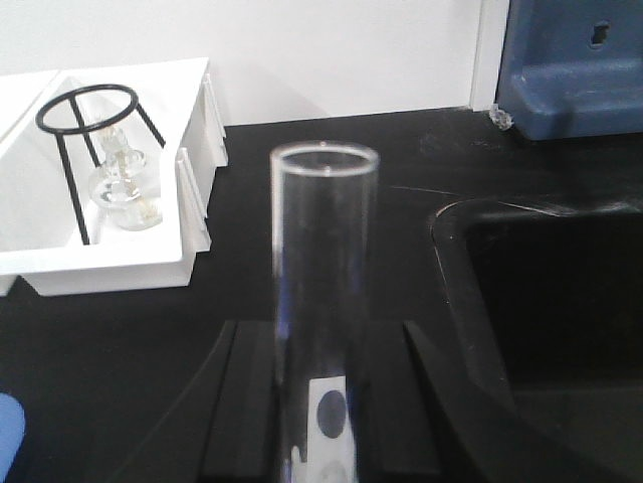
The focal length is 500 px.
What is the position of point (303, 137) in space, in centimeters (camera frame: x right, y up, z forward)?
(-2.1, 10.7, 58.8)

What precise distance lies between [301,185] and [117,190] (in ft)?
1.359

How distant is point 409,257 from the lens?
16.96 inches

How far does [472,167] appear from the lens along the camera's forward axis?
517 mm

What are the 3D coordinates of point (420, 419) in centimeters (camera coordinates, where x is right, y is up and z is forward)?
(1.6, -3.2, 8.4)

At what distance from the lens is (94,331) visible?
1.308 ft

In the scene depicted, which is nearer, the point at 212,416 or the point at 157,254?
the point at 212,416

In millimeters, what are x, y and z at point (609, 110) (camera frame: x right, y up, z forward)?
(284, 117, 497)

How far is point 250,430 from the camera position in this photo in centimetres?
7.8

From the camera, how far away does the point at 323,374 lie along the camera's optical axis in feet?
0.308

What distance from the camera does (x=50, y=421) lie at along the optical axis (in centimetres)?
34.3

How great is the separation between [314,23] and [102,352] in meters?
0.392

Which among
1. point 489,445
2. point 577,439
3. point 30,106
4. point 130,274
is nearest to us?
point 489,445

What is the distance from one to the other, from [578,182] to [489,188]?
0.274 feet

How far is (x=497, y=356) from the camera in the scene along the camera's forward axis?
35.5 cm

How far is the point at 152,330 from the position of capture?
395 mm

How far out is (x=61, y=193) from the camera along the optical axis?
0.475 metres

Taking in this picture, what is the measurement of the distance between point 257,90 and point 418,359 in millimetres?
546

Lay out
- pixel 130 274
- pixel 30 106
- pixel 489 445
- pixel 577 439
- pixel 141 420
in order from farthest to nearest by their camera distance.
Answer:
pixel 577 439 → pixel 30 106 → pixel 130 274 → pixel 141 420 → pixel 489 445

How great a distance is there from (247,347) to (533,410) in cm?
57.0

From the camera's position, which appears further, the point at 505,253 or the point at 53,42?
the point at 53,42

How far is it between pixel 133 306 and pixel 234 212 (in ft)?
0.431

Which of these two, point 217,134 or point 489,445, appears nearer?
point 489,445
